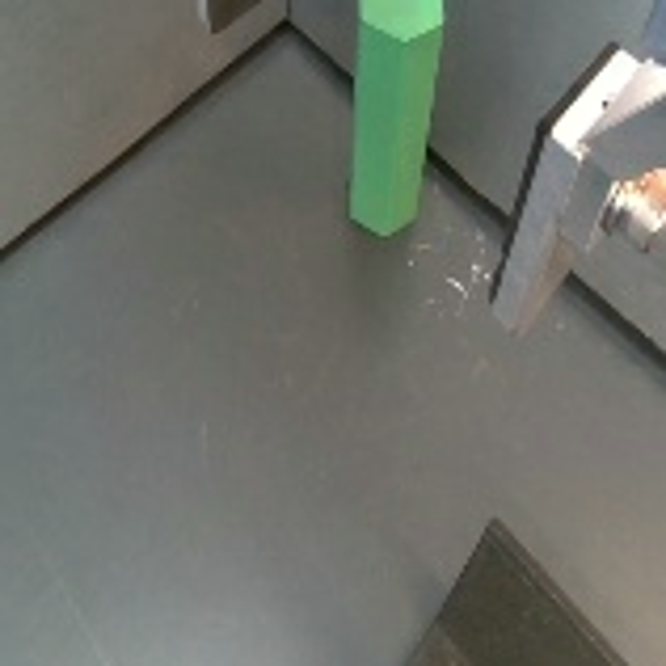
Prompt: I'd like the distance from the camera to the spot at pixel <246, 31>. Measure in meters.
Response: 0.404

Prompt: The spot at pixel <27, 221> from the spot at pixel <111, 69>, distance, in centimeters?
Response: 7.9

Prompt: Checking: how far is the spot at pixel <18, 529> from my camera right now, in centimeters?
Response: 29.0

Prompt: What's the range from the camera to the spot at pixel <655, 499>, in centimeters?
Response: 30.1

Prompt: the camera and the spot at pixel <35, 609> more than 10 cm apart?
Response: Yes.

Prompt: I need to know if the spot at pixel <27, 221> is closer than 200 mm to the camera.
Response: No.

